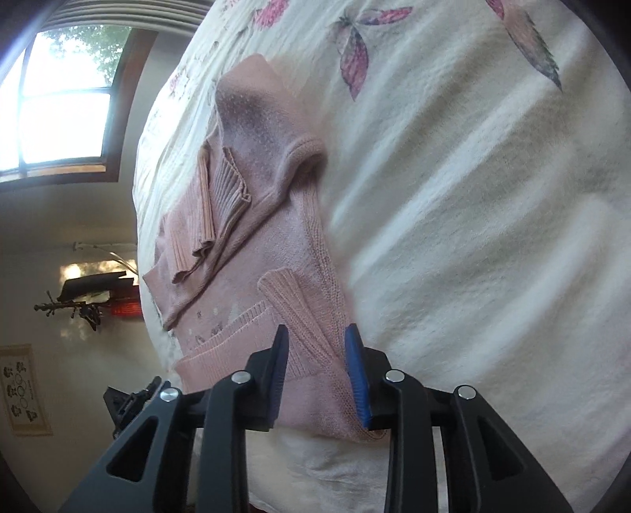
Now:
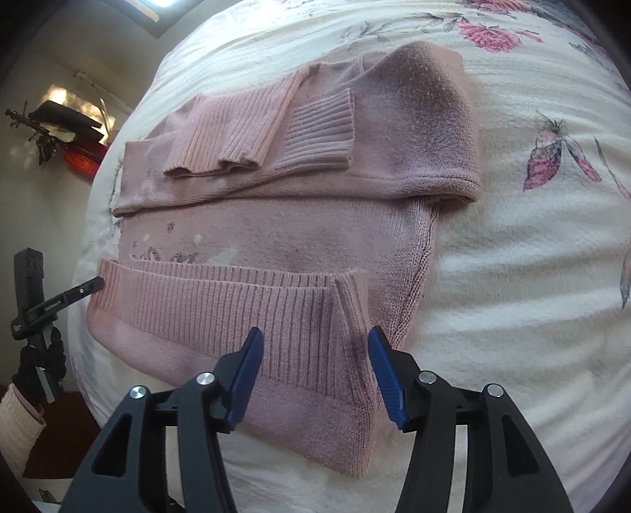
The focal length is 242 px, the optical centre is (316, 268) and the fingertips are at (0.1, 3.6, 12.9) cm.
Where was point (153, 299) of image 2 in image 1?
[212, 369]
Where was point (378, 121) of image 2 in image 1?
[246, 155]
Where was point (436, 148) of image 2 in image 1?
[276, 142]
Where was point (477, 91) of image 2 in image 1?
[285, 64]
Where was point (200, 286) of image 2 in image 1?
[230, 342]
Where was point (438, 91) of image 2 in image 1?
[248, 104]
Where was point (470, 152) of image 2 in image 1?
[290, 123]
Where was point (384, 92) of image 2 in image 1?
[236, 132]
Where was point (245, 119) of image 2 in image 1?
[191, 215]
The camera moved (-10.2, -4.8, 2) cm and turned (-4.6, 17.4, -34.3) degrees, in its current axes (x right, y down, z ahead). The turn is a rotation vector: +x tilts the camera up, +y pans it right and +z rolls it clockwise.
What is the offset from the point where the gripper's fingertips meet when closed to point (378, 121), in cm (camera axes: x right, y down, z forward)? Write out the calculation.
Same point in image 1: (246, 155)
Lens distortion: too large to triangulate
Estimated depth ≈ 17.6 cm
Right of the camera ≈ 5.4 cm
Down from the camera ≈ -12.7 cm
From the fingertips = (right, down, depth) − fingertips = (5.4, -12.7, 17.6) − (0.1, 3.6, 12.9) = (5.3, -16.3, 4.7) cm
Between the fingers? no
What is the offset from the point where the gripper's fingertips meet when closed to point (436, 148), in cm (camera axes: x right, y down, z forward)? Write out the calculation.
Same point in image 1: (276, 142)
Lens distortion: too large to triangulate
Estimated depth ≈ 14.9 cm
Right of the camera ≈ 9.0 cm
Down from the camera ≈ -9.0 cm
From the fingertips = (right, down, depth) − fingertips = (9.0, -9.0, 14.9) − (0.1, 3.6, 12.9) = (8.9, -12.6, 2.0) cm
Between the fingers? no
